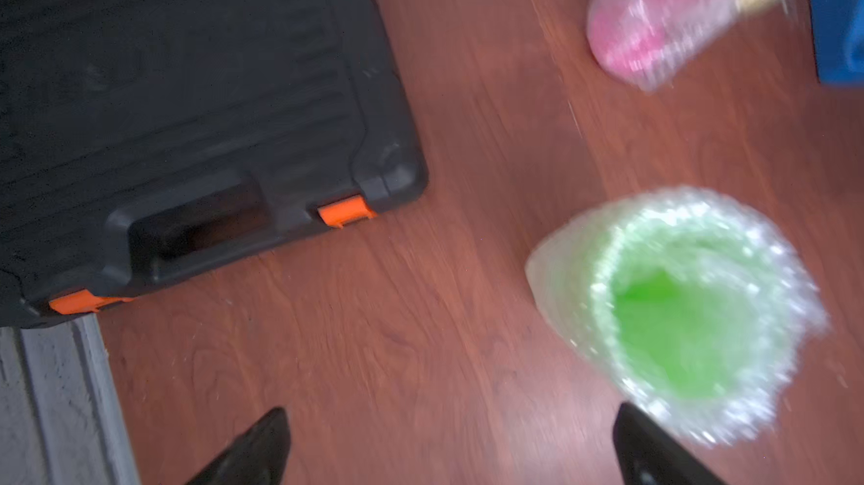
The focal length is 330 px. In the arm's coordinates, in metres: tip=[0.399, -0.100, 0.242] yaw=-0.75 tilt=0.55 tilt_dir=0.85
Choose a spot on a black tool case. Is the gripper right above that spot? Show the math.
Black tool case: at (203, 124)
Where the gripper would land: (461, 301)
Offset right in the picture ≈ -0.211 m
Offset up in the picture ≈ 0.144 m
Picture right, in the arm's axes = (cos(yaw), sin(yaw)) = (cos(-0.75), sin(-0.75)) = (0.732, -0.682)
Picture up, in the arm's axes = (-sin(yaw), cos(yaw)) = (0.682, 0.732)
Move = offset right × picture right + offset up × picture up = -0.211 × (0.732, -0.682) + 0.144 × (0.682, 0.732) = (-0.056, 0.249) m
Target = tip + move = (0.399, -0.100) + (-0.056, 0.249) = (0.343, 0.149) m
Length of the move = √((-0.056)² + 0.249²) = 0.255 m
Lined up (within 0.02 m)? 0.255 ≥ 0.02, so no
